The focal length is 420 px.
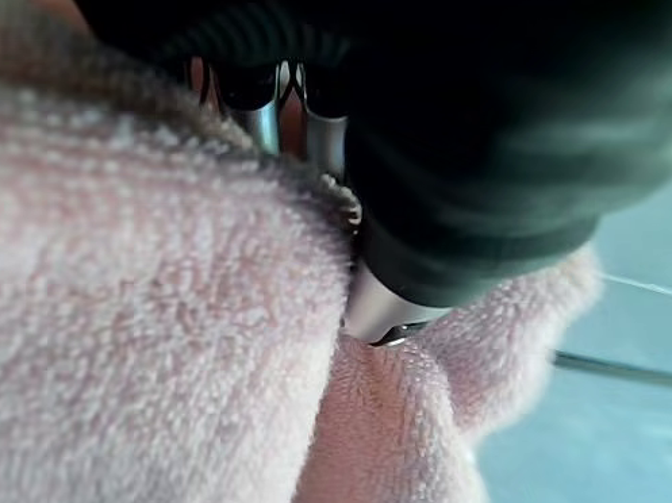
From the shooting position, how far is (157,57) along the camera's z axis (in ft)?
0.278

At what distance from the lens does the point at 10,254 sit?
88 mm

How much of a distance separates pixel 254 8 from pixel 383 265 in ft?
0.165

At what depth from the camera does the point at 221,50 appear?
75mm

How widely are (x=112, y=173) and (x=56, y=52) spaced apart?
0.026 m

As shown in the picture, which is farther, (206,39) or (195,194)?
(195,194)

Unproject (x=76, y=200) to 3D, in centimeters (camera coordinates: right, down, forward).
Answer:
(-5.6, -1.1, 9.0)

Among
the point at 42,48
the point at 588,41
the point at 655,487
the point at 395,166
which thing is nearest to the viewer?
the point at 588,41

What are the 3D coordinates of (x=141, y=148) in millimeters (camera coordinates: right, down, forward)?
(-44, -23, 96)

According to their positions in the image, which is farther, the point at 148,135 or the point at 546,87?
the point at 148,135

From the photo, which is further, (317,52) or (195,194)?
(195,194)

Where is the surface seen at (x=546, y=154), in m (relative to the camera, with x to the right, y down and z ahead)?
(0.025, -0.011, 0.053)

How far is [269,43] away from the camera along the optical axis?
0.071 m

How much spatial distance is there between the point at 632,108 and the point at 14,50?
0.106 m

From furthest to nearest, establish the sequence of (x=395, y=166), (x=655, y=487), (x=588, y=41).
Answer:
1. (x=655, y=487)
2. (x=395, y=166)
3. (x=588, y=41)

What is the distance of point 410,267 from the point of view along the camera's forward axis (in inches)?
3.21

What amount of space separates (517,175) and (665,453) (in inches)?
12.37

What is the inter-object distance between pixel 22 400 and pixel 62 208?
0.047m

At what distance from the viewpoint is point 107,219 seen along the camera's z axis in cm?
9.4

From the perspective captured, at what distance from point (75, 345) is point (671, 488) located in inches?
14.12

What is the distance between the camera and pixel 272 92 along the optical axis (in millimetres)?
126

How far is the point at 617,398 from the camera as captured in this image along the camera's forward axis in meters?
0.249

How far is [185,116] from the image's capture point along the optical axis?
10.2cm
